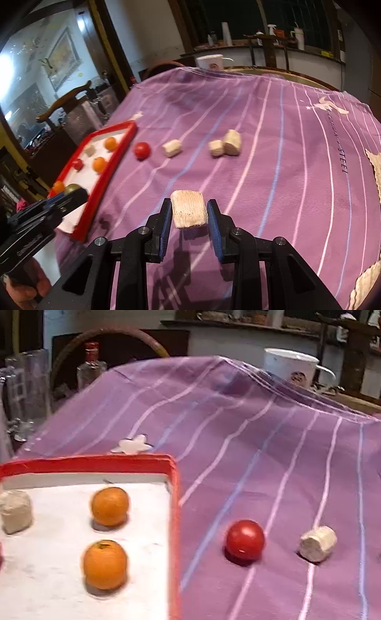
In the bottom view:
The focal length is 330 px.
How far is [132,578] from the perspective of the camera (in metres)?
0.228

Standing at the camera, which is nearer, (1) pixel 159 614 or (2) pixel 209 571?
(1) pixel 159 614

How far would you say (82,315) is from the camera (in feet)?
5.569

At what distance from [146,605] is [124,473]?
161 millimetres

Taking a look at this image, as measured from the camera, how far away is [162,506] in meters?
0.305

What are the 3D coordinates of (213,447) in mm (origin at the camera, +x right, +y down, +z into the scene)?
(28, -22, 411)

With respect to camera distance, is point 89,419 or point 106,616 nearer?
point 106,616

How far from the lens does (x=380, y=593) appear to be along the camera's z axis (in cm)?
21.0

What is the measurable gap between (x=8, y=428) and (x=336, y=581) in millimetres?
548

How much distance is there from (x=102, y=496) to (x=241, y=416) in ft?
0.975

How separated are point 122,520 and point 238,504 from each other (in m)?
0.109

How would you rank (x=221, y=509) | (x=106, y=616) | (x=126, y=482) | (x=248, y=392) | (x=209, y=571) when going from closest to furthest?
1. (x=106, y=616)
2. (x=209, y=571)
3. (x=221, y=509)
4. (x=126, y=482)
5. (x=248, y=392)

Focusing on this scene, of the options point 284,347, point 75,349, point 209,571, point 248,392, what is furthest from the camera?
point 75,349

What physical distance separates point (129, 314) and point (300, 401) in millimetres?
1388

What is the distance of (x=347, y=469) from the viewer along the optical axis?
1.293ft

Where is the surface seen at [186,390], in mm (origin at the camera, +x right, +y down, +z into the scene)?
(-10, -127, 563)

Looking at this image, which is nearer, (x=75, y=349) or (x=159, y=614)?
(x=159, y=614)

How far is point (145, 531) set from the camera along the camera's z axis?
0.274 metres

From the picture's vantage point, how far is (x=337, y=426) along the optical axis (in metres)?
0.522

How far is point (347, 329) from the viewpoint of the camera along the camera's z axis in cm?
139.9

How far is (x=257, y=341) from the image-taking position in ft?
5.256

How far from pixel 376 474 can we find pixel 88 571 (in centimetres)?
36.2

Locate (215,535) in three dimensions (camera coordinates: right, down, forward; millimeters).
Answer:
(20, 58, 268)
